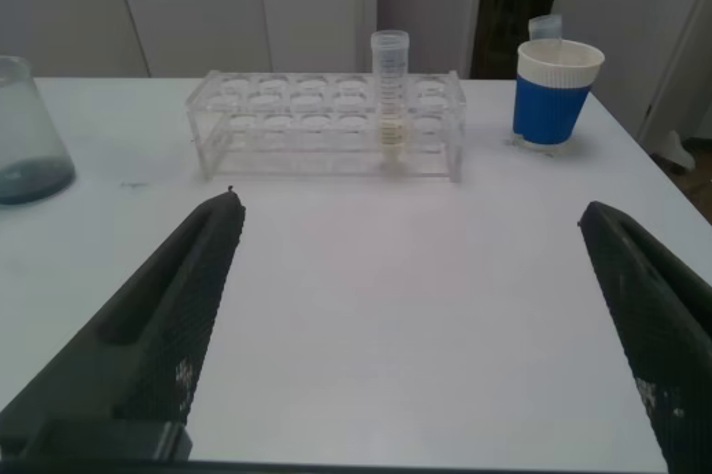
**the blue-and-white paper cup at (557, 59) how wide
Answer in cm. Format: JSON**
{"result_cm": 6.2}

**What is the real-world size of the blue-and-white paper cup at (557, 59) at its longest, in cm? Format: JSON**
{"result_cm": 10.3}

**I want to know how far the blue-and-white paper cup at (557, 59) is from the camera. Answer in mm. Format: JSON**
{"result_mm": 435}

